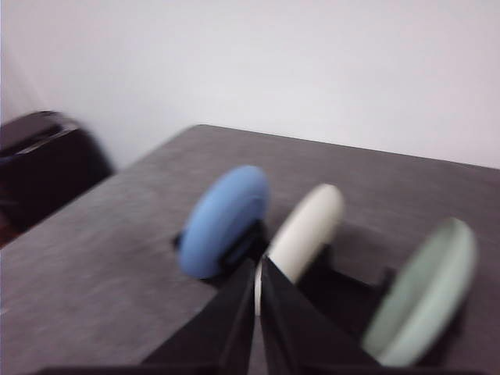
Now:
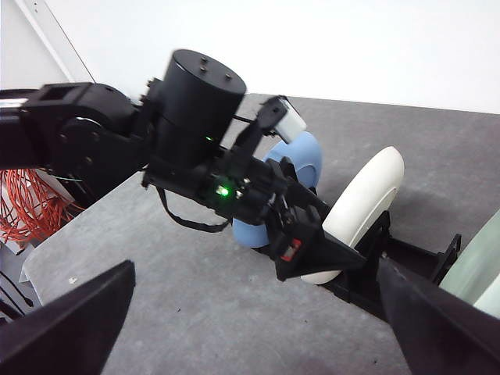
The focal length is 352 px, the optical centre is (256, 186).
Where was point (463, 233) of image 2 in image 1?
[395, 266]
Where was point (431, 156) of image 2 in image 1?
[368, 193]
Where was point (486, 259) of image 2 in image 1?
[413, 290]
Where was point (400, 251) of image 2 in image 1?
[339, 283]
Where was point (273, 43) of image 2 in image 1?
[227, 80]
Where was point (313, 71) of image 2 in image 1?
[264, 108]
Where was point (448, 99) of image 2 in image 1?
[383, 142]
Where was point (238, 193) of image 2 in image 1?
moved
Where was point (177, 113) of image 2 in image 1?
moved
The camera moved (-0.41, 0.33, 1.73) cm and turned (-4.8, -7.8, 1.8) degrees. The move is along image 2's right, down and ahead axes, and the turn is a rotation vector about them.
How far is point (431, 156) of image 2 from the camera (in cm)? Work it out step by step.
In image 1: (368, 193)
Lens distortion: small
Corrected for the turn = (368, 193) rotated by (4.8, 7.8, -1.8) degrees = (424, 158)
Shift in x = 424 - 431 = -7 px, too small to triangulate
Depth by eye ≈ 63.8 cm
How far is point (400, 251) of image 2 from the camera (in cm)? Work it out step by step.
In image 1: (339, 283)
Lens distortion: small
Corrected for the turn = (339, 283) rotated by (4.8, 7.8, -1.8) degrees = (392, 252)
Shift in x = 392 - 400 = -8 px, too small to triangulate
Depth by eye ≈ 49.9 cm
